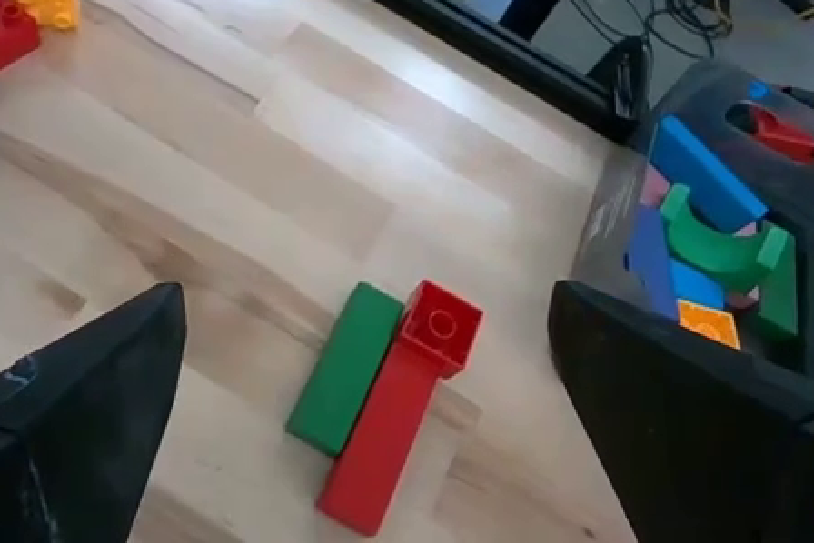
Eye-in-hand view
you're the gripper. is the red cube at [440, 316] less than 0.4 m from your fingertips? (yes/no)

Yes

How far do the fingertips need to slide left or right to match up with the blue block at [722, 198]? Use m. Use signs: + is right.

+0.213

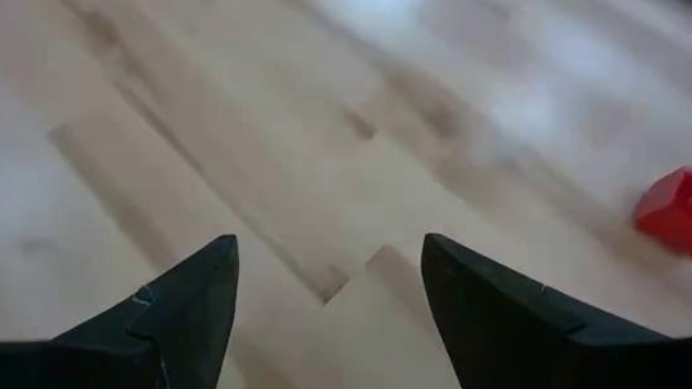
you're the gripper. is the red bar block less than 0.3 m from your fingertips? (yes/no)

Yes

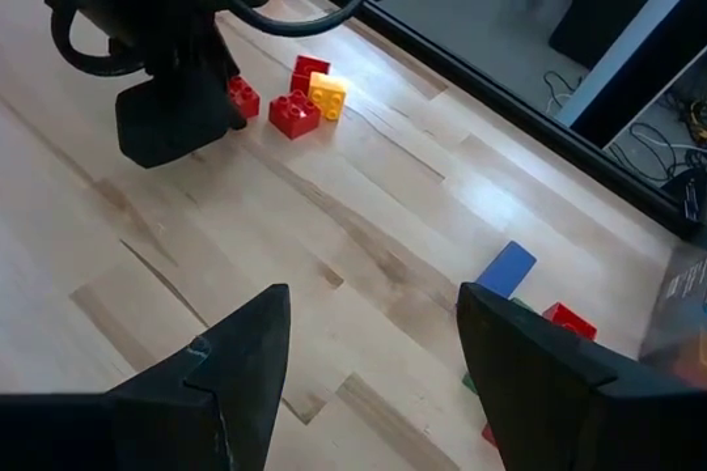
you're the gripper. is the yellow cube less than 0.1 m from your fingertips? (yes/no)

No

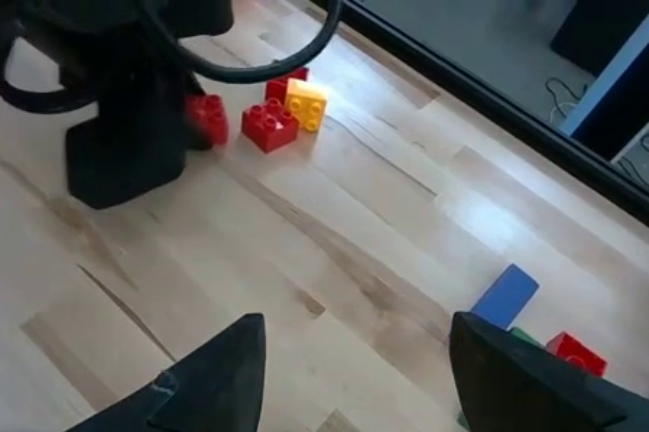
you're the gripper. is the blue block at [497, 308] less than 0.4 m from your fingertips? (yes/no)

Yes

